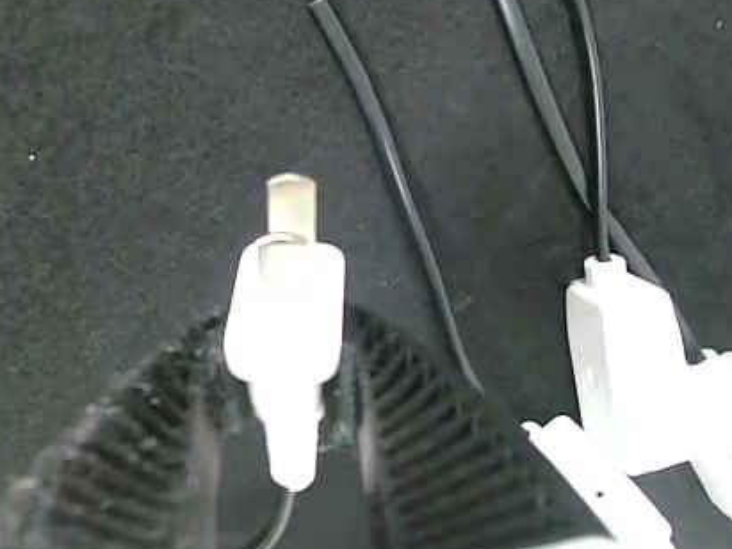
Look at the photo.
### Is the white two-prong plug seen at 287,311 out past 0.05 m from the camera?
yes

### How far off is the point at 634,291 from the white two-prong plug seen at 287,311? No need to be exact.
0.12 m

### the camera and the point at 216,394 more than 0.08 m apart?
yes

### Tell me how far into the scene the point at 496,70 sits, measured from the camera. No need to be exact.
0.20 m

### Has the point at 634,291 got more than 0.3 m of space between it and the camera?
no

